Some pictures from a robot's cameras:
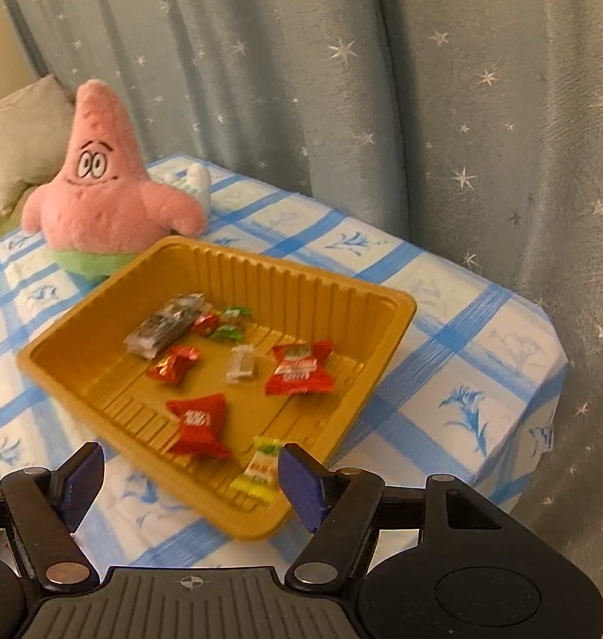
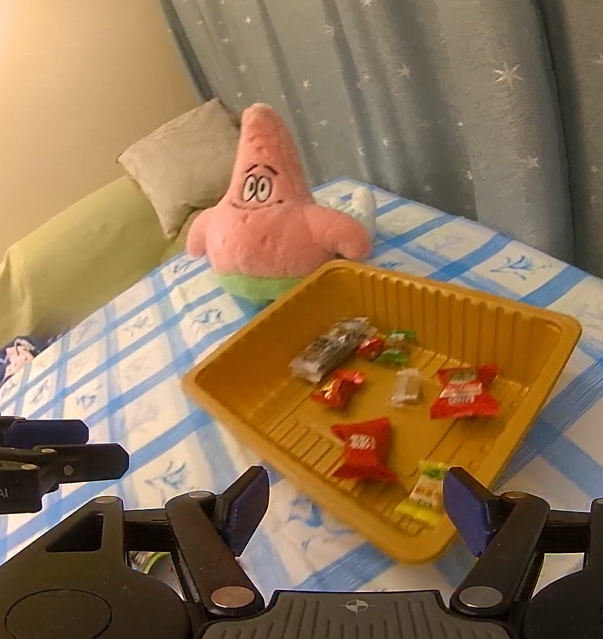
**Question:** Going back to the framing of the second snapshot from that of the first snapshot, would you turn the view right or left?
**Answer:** left

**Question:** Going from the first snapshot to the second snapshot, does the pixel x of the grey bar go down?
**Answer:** no

